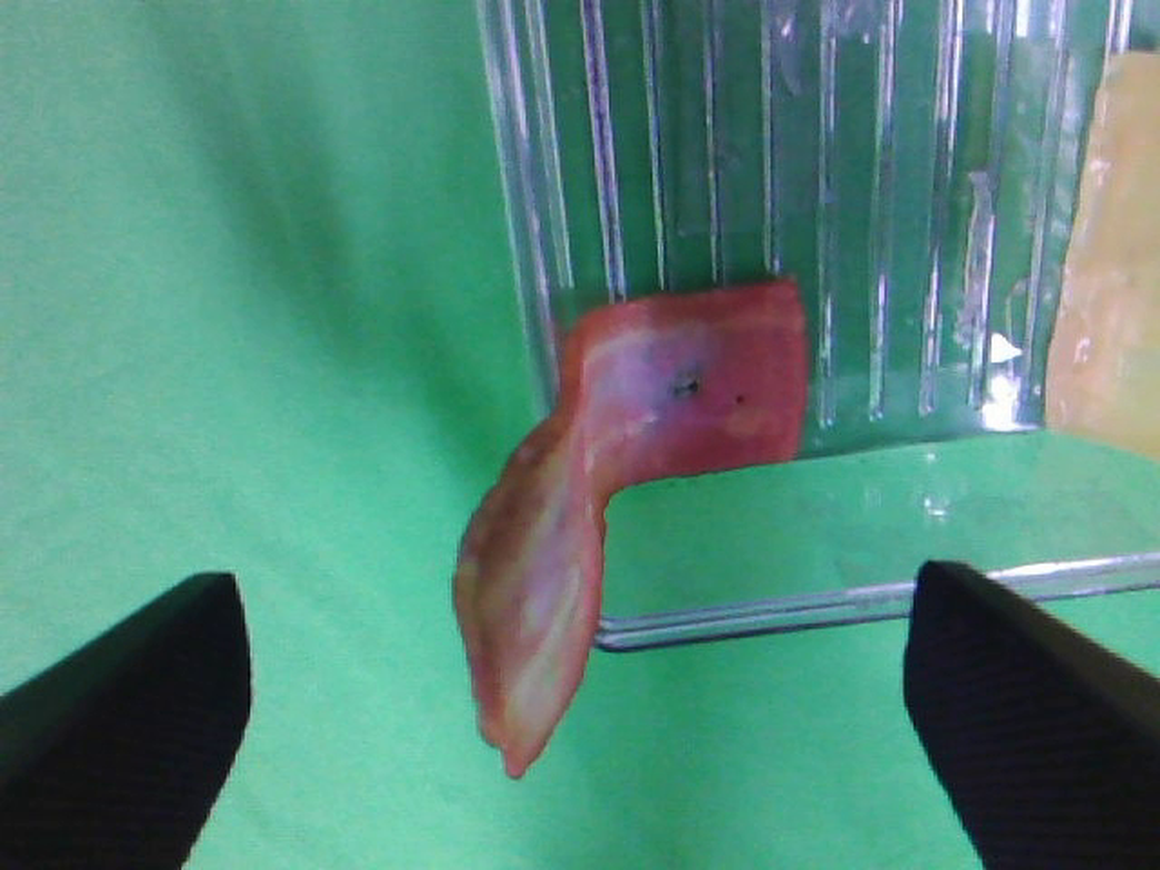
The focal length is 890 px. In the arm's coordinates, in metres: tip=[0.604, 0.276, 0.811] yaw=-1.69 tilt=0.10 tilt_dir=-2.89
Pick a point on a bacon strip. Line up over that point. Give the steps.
Bacon strip: at (628, 473)
Spot straight below the gripper: (571, 569)
Gap right in the picture ≈ 0.014 m
Gap up in the picture ≈ -0.018 m (measured parallel to the ground, though from here the point appears above the landing spot)
Picture right, in the arm's axes = (cos(yaw), sin(yaw)) = (cos(-1.69), sin(-1.69)) = (-0.119, -0.993)
Picture up, in the arm's axes = (-sin(yaw), cos(yaw)) = (0.993, -0.119)
Move = gap right × picture right + gap up × picture up = 0.014 × (-0.119, -0.993) + (-0.018) × (0.993, -0.119) = (-0.020, -0.012) m
Goal = tip + move = (0.604, 0.276) + (-0.020, -0.012) = (0.584, 0.264) m
Distance to move = √((-0.020)² + (-0.012)²) = 0.023 m
Lined up to begin with (within 0.02 m)? 0.023 ≥ 0.02, so no
